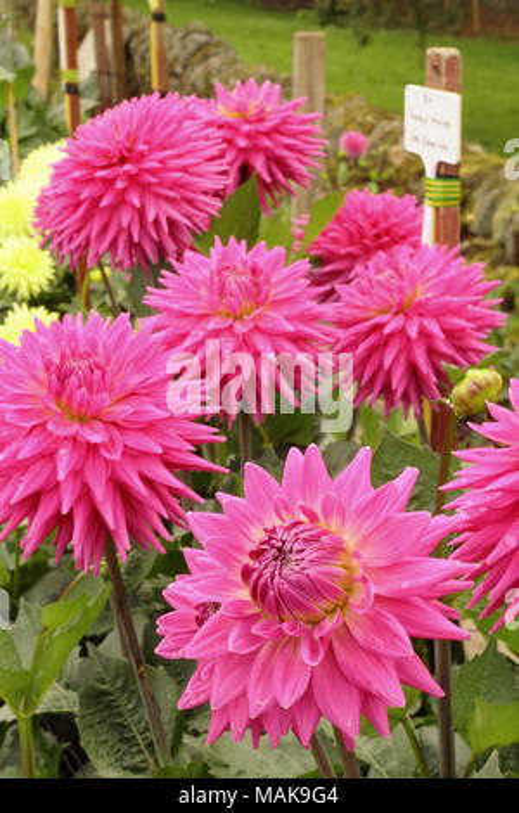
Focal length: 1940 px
Input: Would the green leaf near [66, 632] be more than 2.2 m from the camera in this shot? (yes/no)
Output: no
Input: Is the surface at [142, 396] less than 3.3 m from the camera? (yes/no)
Output: yes
Input: Where along the depth axis is the dahlia stem near [445, 646], counting from the camera in metres? Just the number.
Output: 1.55
Input: Now determine: the pink dahlia flower near [310, 602] or the white plant label near [433, 134], which is farther from the camera?
Output: white plant label
